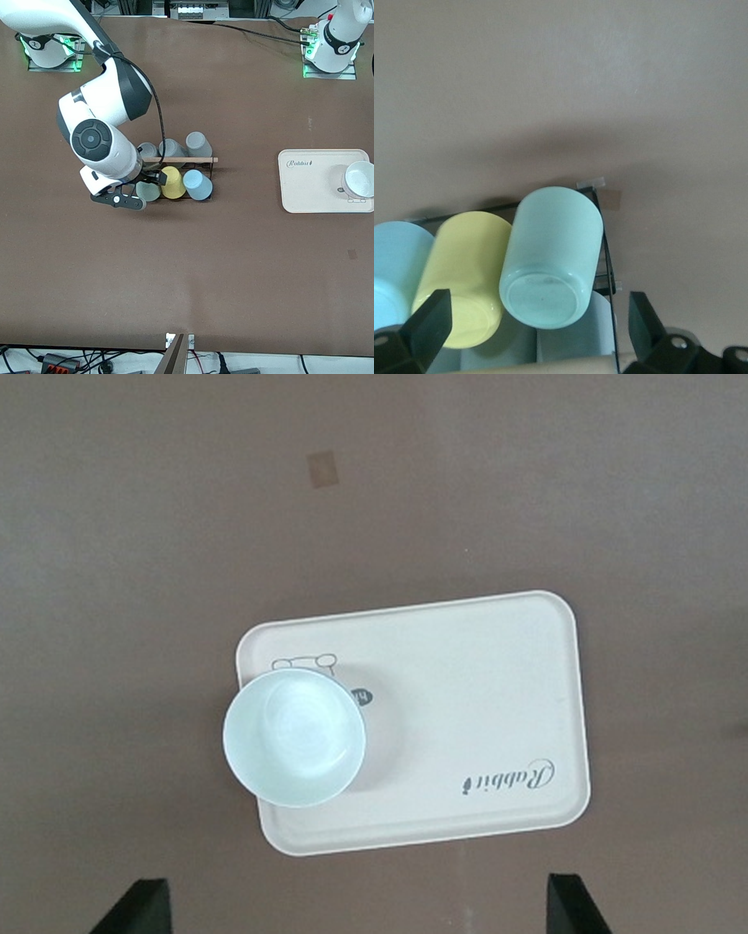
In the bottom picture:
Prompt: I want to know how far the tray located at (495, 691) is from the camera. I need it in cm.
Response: 57.5 cm

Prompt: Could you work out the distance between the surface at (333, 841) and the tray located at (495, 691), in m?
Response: 0.208 m

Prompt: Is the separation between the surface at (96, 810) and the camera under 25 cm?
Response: no

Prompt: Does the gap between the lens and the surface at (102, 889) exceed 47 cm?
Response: yes

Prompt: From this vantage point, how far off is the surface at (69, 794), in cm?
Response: 61.3 cm

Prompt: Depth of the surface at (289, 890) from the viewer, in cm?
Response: 61.2 cm

